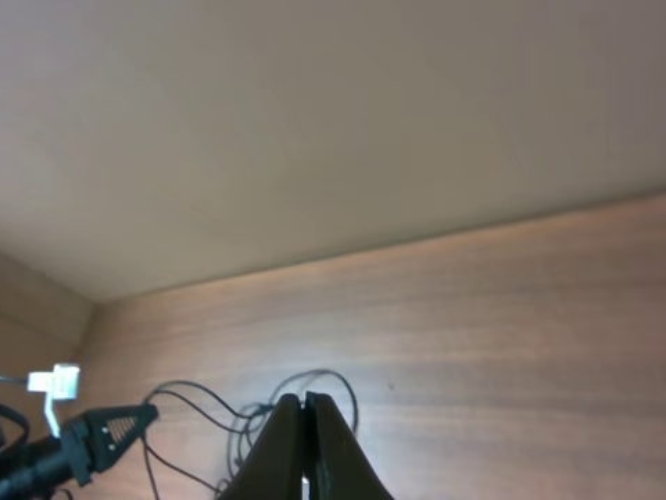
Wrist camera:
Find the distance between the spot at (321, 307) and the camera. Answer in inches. ~26.6 inches.
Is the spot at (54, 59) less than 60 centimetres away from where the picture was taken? Yes.
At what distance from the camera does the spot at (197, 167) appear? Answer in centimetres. ~59.1 centimetres.
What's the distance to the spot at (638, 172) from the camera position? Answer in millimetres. ~500 millimetres.
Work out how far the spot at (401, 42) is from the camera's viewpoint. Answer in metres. ~0.409 metres.
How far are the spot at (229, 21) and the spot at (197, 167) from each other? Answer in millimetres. ~224 millimetres.
